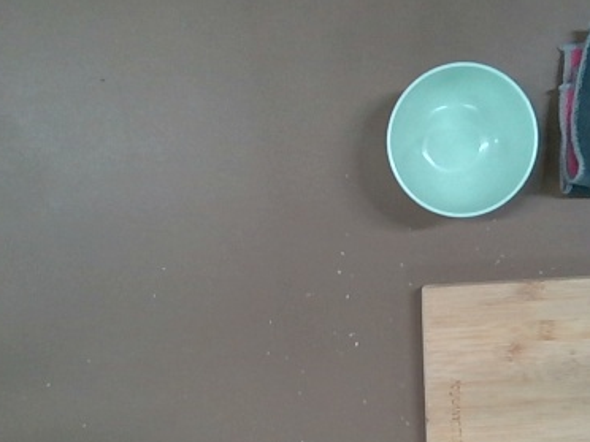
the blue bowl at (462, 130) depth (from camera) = 520 millimeters
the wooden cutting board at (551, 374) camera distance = 557 millimeters
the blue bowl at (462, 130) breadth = 118 millimeters
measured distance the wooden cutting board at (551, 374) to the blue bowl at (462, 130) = 232 millimeters
